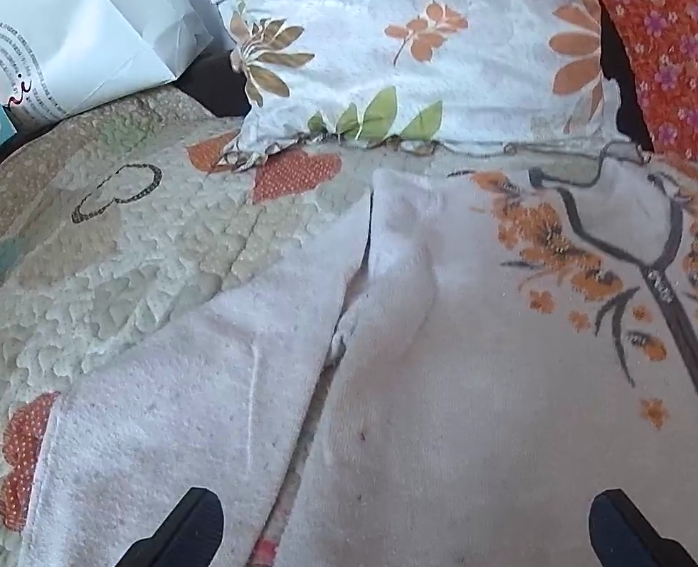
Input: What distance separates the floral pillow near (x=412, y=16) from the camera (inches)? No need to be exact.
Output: 15
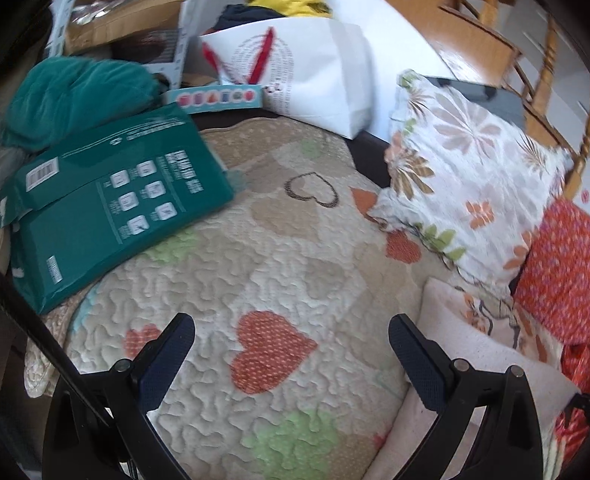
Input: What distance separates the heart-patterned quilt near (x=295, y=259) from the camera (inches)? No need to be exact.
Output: 12
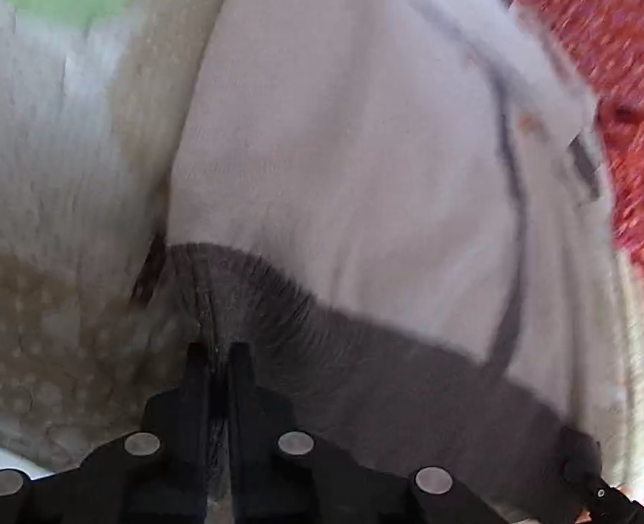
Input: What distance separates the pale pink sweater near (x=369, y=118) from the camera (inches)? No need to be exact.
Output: 7
